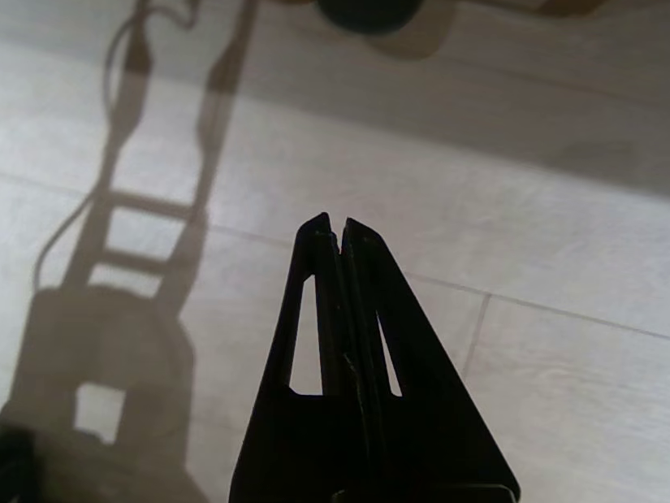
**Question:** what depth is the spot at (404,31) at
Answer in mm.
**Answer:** Approx. 473 millimeters

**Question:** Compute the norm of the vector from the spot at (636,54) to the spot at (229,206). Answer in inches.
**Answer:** Approx. 15.1 inches

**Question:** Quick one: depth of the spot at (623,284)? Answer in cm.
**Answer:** Approx. 49.8 centimeters

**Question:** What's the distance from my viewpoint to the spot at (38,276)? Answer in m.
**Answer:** Approx. 0.511 meters

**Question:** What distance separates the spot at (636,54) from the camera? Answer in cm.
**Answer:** Approx. 46.9 centimeters

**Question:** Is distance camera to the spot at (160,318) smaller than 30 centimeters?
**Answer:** No

